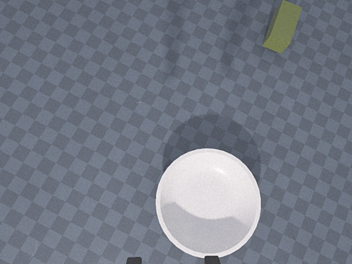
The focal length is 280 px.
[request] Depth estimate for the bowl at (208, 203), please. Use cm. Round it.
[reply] 21 cm.
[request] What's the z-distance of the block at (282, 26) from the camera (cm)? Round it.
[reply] 24 cm.
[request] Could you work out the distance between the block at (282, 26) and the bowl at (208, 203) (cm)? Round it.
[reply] 16 cm.
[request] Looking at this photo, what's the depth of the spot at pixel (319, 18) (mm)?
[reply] 261 mm.
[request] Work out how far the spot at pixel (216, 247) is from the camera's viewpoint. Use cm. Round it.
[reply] 20 cm.
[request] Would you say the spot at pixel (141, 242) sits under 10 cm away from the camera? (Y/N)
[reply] N.
